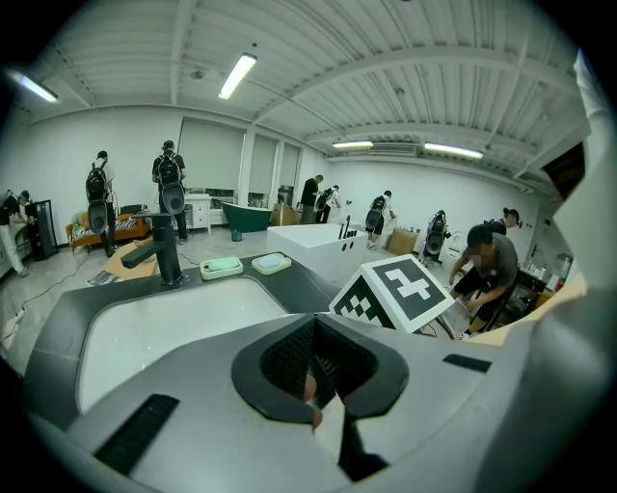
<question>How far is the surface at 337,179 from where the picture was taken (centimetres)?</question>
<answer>It's roughly 460.5cm from the lens.</answer>
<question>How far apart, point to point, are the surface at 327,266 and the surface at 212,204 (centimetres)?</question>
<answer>Best guess: 323.0cm.</answer>
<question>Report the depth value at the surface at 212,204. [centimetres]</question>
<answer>It's 309.4cm away.</answer>
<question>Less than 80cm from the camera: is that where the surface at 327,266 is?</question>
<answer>No.</answer>
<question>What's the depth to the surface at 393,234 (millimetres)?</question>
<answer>3280mm, roughly.</answer>
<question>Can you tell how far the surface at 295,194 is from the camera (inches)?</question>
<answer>176.5in.</answer>
